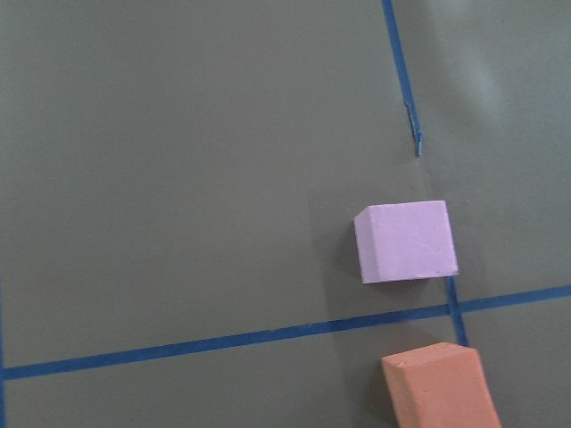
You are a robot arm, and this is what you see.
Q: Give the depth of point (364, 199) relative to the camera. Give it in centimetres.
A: 39.0 centimetres
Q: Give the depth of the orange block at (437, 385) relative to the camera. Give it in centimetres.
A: 30.2 centimetres
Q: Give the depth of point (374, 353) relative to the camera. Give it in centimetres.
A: 36.2 centimetres
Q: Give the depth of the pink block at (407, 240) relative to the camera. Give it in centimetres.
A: 32.4 centimetres
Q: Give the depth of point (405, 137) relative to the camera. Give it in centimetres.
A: 40.4 centimetres
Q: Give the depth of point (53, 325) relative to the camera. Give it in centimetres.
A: 35.4 centimetres
